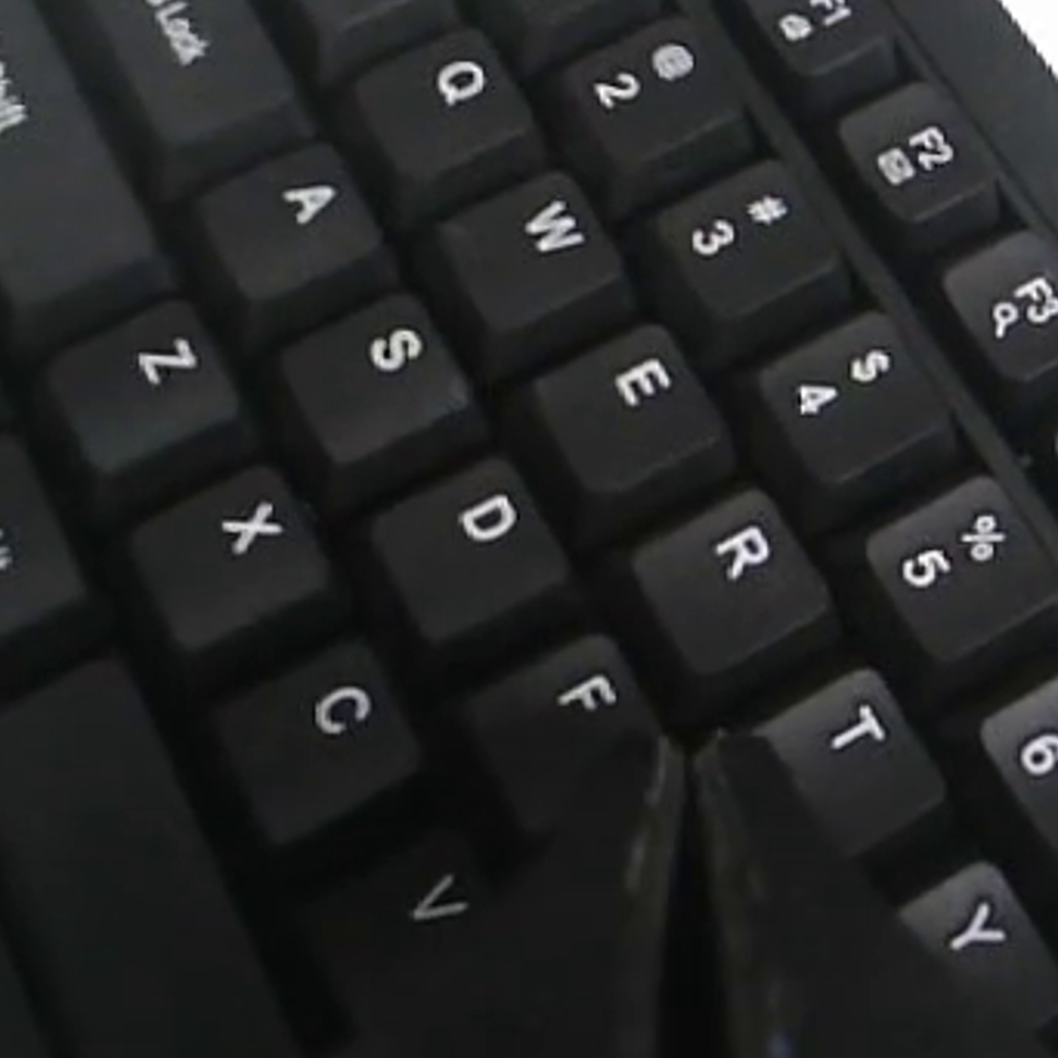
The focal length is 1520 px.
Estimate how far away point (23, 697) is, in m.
0.136
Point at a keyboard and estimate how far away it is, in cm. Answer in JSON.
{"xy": [369, 313], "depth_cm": 14.5}
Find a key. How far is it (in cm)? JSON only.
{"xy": [134, 948], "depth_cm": 12.7}
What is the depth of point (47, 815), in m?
0.131
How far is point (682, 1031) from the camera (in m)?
0.101
